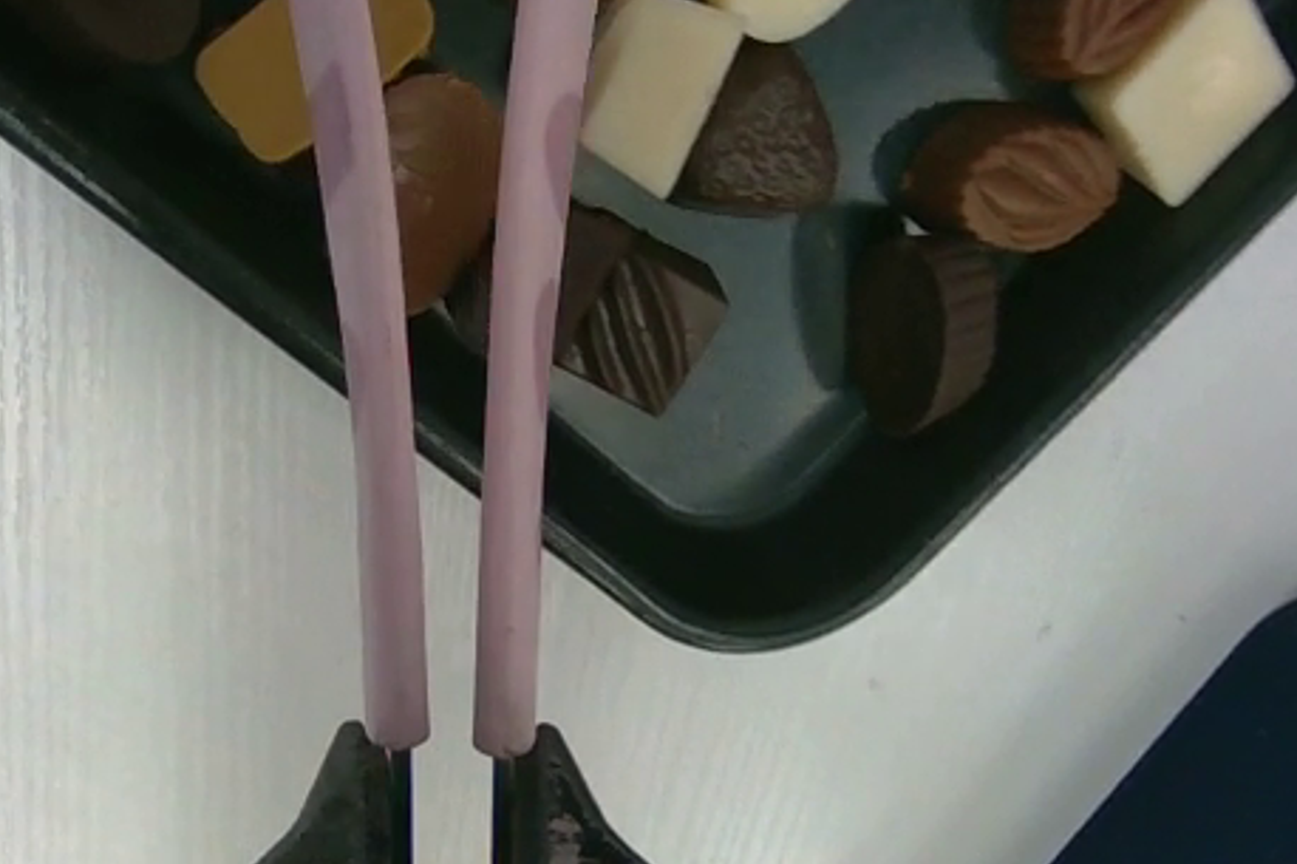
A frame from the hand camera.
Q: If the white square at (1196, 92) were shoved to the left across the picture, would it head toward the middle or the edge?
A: the middle
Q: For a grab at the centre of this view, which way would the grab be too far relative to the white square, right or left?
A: left
